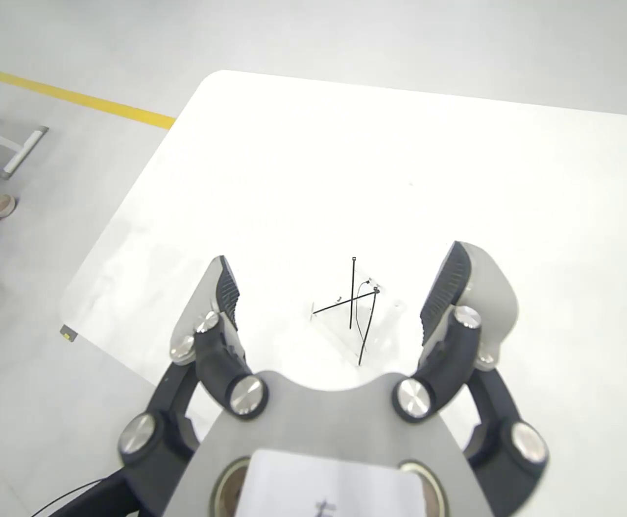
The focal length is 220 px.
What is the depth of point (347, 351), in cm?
28.3
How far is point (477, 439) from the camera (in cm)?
6.7
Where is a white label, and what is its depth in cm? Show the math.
Position in the image: (281, 483)
Edge pixels: (244, 483), (421, 483)
Size in pixels = 421 - 244 = 177 px
Actual size ≈ 3.5 cm
Depth = focal length × actual size / size in pixels = 220 × 3.5 / 177 = 4.4 cm
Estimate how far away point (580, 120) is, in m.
0.320
